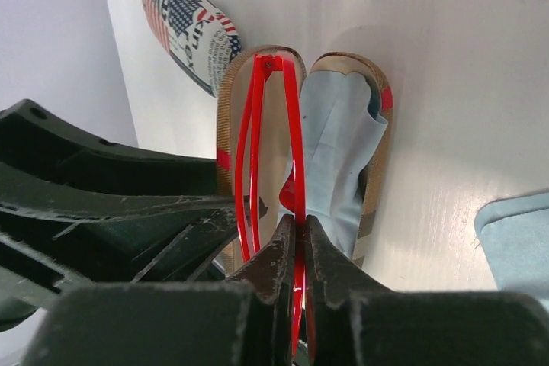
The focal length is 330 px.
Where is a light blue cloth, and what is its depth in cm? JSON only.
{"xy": [343, 122], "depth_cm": 17.5}
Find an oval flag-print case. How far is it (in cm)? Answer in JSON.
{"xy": [195, 32], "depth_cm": 23.3}
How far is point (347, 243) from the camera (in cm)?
19.9
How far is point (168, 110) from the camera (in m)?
0.420
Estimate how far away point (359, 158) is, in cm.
17.2
